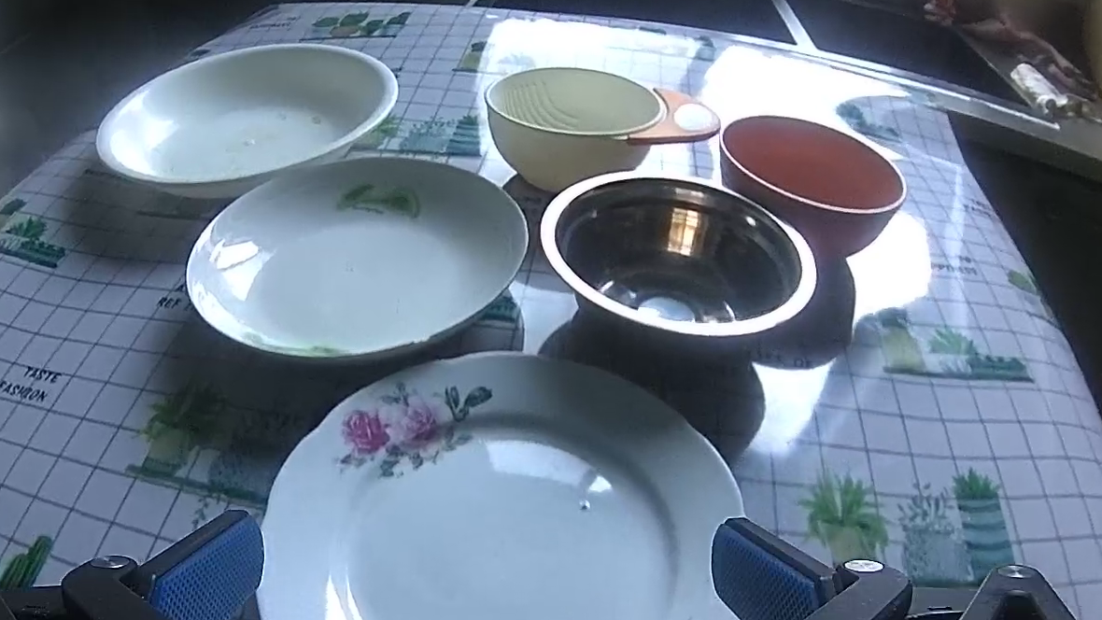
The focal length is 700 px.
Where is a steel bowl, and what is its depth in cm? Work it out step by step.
Position in the image: (684, 260)
Endpoints: (543, 215), (812, 296)
Size in the image = √((812 - 543)² + (296 - 215)²) = 281 px
True size ≈ 13.1 cm
Distance = focal length · true size / size in the image = 700 · 13.1 / 281 = 32.6 cm
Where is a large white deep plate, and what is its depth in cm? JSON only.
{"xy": [362, 255], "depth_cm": 38.2}
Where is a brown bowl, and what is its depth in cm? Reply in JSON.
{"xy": [835, 188], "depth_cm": 39.4}
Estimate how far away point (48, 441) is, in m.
0.29
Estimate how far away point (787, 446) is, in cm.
28.8
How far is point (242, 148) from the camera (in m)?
0.48
